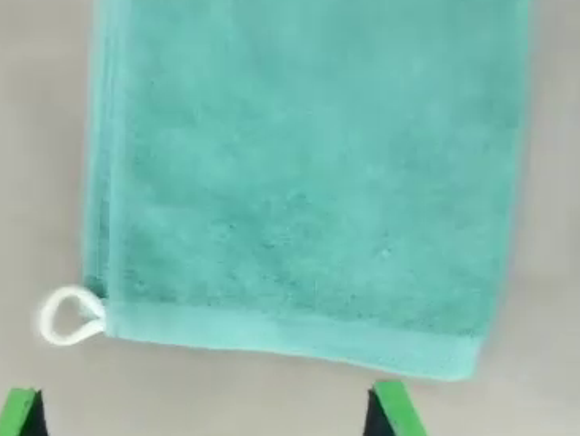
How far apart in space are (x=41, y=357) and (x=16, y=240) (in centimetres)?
5.7

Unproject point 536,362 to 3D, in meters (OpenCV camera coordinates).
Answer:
(0.121, 0.068, 0.257)

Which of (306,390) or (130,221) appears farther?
(306,390)

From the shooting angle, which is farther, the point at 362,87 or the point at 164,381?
the point at 164,381

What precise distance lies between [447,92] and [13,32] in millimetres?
184

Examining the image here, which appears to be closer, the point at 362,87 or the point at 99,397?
the point at 362,87

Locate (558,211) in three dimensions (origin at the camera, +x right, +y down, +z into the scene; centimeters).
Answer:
(12.3, -0.4, 24.4)

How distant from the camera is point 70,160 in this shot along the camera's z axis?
229mm

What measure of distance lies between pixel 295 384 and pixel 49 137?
15.3 cm

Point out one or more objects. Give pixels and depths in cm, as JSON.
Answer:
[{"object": "towel", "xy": [314, 105], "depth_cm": 22.8}]

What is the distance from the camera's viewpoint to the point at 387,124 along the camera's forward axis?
0.759 feet

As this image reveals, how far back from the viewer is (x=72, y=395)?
0.249 m

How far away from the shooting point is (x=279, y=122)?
0.751 ft

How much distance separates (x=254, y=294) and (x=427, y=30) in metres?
0.131

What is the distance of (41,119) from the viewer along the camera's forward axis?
224 millimetres

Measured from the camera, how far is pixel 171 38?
0.220 metres

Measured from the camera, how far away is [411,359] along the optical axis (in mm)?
251

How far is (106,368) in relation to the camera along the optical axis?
0.247 metres
